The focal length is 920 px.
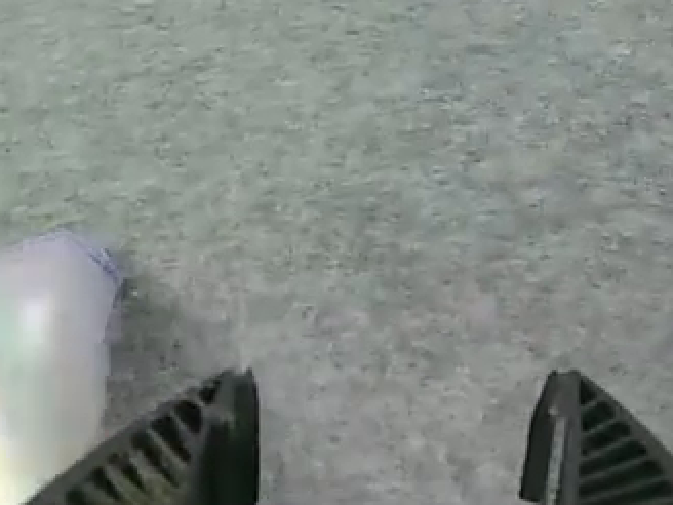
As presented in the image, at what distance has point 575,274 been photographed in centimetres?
29.4

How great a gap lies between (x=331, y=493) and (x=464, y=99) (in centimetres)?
17.0

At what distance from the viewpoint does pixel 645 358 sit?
0.884ft

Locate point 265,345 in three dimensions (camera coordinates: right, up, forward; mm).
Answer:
(-22, -30, 294)

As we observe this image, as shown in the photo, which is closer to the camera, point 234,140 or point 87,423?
point 87,423

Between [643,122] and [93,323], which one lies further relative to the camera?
[643,122]

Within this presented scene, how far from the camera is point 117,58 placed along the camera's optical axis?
0.41m

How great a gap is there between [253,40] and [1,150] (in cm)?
11.7

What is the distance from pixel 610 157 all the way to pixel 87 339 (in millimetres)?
188

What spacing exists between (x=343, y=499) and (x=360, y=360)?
1.80 inches

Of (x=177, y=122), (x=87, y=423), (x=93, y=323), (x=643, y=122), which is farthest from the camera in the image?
(x=177, y=122)

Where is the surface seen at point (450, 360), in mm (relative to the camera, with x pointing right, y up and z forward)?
(34, -32, 280)

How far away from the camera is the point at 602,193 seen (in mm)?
315

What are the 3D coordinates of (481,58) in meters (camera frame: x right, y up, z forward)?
(0.059, 0.079, 0.374)

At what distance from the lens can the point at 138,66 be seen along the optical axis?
0.41m

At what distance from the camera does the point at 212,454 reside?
11.5 cm

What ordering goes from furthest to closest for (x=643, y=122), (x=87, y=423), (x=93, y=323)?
(x=643, y=122), (x=93, y=323), (x=87, y=423)

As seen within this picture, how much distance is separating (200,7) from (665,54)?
20.9cm

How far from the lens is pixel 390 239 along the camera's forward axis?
316 millimetres

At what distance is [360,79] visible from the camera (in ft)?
1.24

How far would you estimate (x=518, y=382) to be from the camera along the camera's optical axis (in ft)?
0.89

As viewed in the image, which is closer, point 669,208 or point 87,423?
point 87,423

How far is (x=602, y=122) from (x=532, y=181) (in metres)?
0.04
